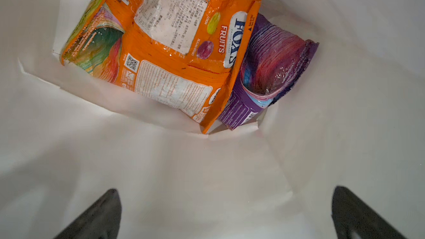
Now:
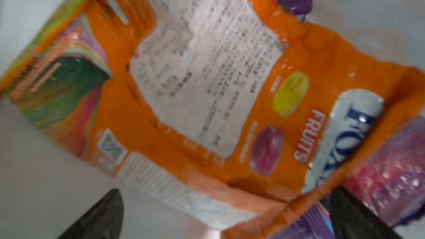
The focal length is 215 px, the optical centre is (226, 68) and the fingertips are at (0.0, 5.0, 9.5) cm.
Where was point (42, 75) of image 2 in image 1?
[87, 40]
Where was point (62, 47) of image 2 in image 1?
[95, 23]
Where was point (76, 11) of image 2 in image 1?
[101, 2]
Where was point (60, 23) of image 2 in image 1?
[94, 9]
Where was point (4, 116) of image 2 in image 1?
[67, 70]
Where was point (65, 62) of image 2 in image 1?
[98, 31]
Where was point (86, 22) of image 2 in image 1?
[107, 7]
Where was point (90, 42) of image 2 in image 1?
[110, 17]
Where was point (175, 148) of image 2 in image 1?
[161, 52]
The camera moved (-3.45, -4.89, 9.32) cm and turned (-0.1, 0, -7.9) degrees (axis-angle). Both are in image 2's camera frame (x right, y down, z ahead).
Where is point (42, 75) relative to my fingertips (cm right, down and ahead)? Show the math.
Match in image 1: (87, 40)
Lens distortion: small
Corrected for the turn = (87, 40) rotated by (0.1, 0, 7.9) degrees = (92, 21)
Shift in y = 21 - 75 = -54 px
Pixels from centre = 21 - 68 = -47 px
Depth = (focal length * move down - pixels from centre * move ahead) / shift = (215 * (-4.89) - (-47) * 9.32) / (-54) = (-1051.35 - (-438.04)) / (-54) = -613.31 / (-54) = 11.4 cm
Right of the camera = (x - centre x) * depth / focal length = (42 - 226) * 11.4 / 215 = -9.8 cm
Down from the camera = (y - centre y) * depth / focal length = (75 - 68) * 11.4 / 215 = 0.4 cm
From the fingertips = (right, down, depth) - fingertips = (-9.8, 0.4, 11.4) - (0.0, 5.0, 9.5) = (-9.8, -4.6, 1.9) cm
Between the fingers? no
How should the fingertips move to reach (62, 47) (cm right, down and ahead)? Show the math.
Match in image 1: (95, 23)
Lens distortion: small
Corrected for the turn = (95, 23) rotated by (0.1, 0, 7.9) degrees = (102, 5)
Shift in y = 5 - 47 = -42 px
Pixels from centre = 5 - 68 = -63 px
Depth = (focal length * move down - pixels from centre * move ahead) / shift = (215 * (-4.89) - (-63) * 9.32) / (-42) = (-1051.35 - (-587.16)) / (-42) = -464.19 / (-42) = 11.1 cm
Right of the camera = (x - centre x) * depth / focal length = (62 - 226) * 11.1 / 215 = -8.5 cm
Down from the camera = (y - centre y) * depth / focal length = (47 - 68) * 11.1 / 215 = -1.1 cm
From the fingertips = (right, down, depth) - fingertips = (-8.5, -1.1, 11.1) - (0.0, 5.0, 9.5) = (-8.5, -6.1, 1.6) cm
Between the fingers? no
